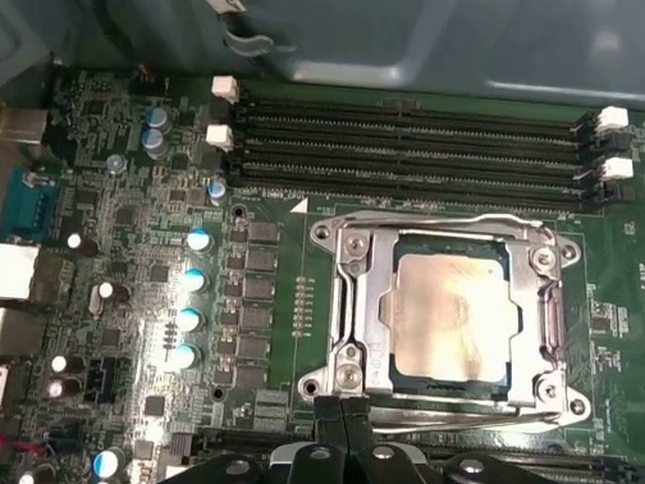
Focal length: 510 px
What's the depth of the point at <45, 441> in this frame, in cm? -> about 15.5 cm
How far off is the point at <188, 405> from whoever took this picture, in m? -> about 0.176 m
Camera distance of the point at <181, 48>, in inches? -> about 7.4 in
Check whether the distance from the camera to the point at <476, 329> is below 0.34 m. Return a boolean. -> true
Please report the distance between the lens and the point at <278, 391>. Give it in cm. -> about 17.8 cm
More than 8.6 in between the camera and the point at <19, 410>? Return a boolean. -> false
